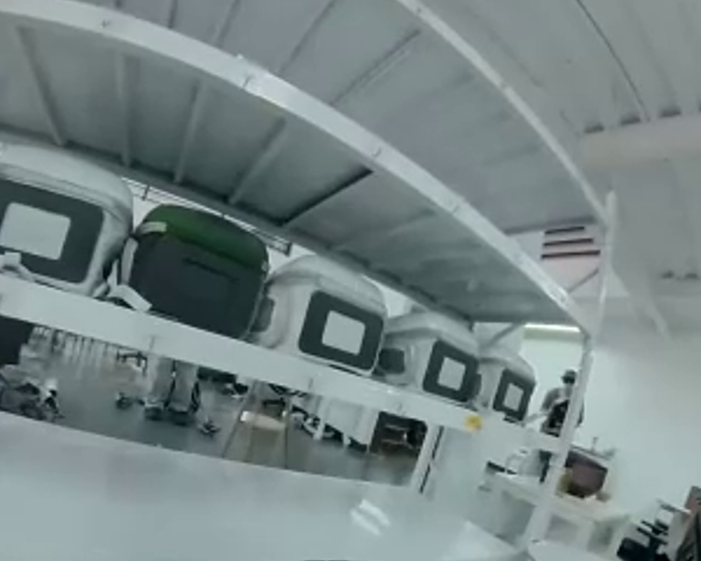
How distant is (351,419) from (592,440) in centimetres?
323.1

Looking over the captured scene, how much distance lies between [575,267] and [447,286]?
388.4 cm

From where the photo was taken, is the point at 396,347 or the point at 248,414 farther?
the point at 248,414

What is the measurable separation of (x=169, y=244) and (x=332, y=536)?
75.8 cm

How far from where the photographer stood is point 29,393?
165.7 cm

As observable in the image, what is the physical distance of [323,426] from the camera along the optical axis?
3689 millimetres

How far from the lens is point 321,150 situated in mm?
746

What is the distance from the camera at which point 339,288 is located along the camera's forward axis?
2.704 feet

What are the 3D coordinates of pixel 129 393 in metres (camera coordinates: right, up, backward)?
(-2.052, -0.951, -2.769)

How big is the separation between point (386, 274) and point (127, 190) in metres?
0.980

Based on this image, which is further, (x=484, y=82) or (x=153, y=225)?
(x=484, y=82)

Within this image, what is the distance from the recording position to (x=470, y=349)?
1044mm

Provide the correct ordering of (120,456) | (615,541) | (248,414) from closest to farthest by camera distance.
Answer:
(120,456)
(615,541)
(248,414)

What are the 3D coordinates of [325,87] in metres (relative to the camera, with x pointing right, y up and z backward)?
(-0.070, 0.630, -1.144)

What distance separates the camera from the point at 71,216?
53.4cm

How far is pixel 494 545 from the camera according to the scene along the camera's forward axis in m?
0.915

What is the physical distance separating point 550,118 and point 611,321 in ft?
11.855

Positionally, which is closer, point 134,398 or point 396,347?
point 396,347

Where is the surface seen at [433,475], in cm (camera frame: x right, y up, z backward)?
(41.3, -89.6, -146.4)

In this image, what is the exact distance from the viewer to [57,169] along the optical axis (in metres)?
0.529

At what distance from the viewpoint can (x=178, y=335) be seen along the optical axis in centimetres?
45.4

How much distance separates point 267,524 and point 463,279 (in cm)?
98.4

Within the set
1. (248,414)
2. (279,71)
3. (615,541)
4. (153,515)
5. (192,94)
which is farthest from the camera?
(248,414)
